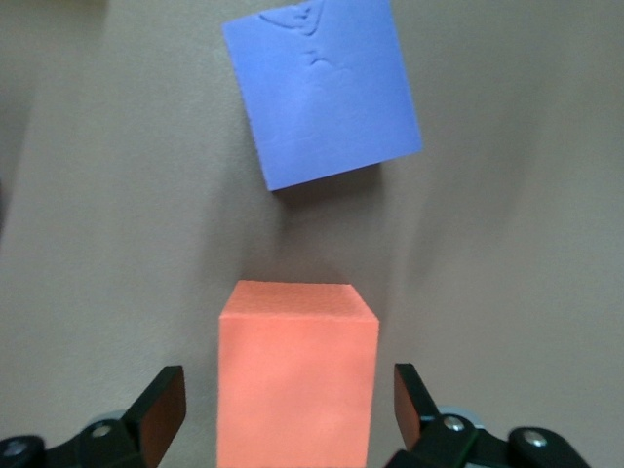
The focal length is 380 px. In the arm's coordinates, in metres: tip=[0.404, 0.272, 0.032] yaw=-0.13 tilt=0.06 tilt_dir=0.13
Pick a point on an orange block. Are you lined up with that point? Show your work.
Orange block: pixel (295, 375)
Spot straight below the gripper: (289, 372)
Gap right in the picture ≈ 0.003 m
Gap up in the picture ≈ 0.008 m
Picture right, in the arm's axes = (cos(yaw), sin(yaw)) = (cos(-0.13), sin(-0.13)) = (0.992, -0.130)
Picture up, in the arm's axes = (-sin(yaw), cos(yaw)) = (0.130, 0.992)
Move = gap right × picture right + gap up × picture up = 0.003 × (0.992, -0.130) + 0.008 × (0.130, 0.992) = (0.004, 0.008) m
Goal = tip + move = (0.404, 0.272) + (0.004, 0.008) = (0.408, 0.280) m
Length of the move = √(0.004² + 0.008²) = 0.009 m
Lined up (within 0.02 m)? 0.009 < 0.02, so yes
